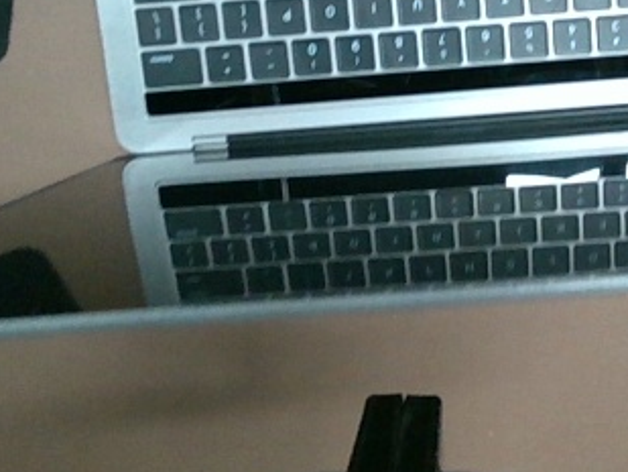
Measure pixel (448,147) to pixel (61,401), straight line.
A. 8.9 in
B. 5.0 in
A
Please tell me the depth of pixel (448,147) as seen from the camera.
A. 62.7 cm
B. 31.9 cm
B
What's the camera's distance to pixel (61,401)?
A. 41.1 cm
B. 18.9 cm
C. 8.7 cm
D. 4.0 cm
A
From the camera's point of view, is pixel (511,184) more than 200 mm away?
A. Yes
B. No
A
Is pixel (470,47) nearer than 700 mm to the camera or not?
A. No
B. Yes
B
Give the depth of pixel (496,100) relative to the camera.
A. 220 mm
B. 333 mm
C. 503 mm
B
